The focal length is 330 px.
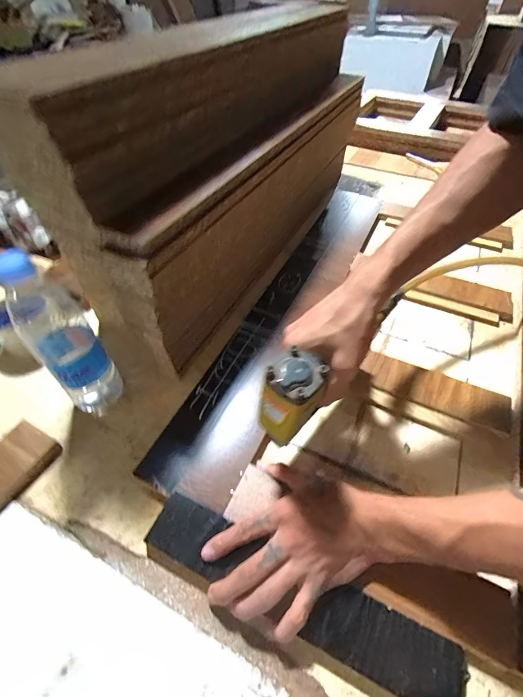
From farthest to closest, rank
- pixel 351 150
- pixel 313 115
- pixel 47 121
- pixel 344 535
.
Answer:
1. pixel 351 150
2. pixel 313 115
3. pixel 344 535
4. pixel 47 121

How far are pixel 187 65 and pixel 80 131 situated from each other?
0.562ft

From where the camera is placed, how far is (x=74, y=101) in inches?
10.65

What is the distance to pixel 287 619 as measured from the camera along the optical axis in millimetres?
280

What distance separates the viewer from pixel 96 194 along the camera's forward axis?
0.326 meters

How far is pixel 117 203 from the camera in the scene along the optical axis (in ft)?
1.157

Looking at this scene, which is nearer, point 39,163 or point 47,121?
point 47,121

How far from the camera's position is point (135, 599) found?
0.312 meters

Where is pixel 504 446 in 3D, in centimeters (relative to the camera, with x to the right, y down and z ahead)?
(29.4, 11.8, 40.3)

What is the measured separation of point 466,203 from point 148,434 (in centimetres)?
42.4

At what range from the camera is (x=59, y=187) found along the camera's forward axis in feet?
1.024

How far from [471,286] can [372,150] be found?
0.653 metres

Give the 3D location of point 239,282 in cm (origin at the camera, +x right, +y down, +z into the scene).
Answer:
(-3.6, -10.8, 54.0)

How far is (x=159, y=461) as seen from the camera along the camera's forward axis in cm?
37.9

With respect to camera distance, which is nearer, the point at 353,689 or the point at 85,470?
the point at 353,689

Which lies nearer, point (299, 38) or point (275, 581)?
point (275, 581)

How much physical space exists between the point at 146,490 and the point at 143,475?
19 mm

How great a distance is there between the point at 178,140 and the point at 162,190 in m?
0.059

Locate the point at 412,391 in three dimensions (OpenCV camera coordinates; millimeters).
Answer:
(202, 58, 446)

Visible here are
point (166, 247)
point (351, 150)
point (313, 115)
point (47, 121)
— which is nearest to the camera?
point (47, 121)

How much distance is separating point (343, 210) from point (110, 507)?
2.411 ft

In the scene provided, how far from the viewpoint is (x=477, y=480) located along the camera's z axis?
15.13 inches

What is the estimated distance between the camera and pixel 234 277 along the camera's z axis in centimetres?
51.7
